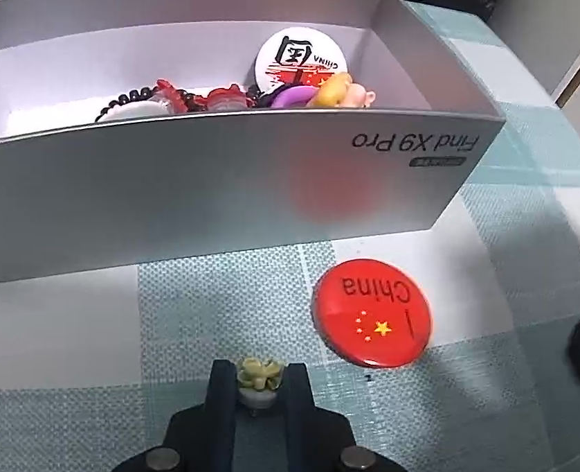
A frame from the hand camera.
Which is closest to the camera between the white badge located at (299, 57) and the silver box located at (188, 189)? the silver box
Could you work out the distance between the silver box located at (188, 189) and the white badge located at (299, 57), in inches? 4.0in
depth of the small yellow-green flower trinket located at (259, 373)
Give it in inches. 4.6in
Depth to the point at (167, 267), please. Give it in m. 0.140m
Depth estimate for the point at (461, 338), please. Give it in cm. 14.6cm
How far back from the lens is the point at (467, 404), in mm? 131mm
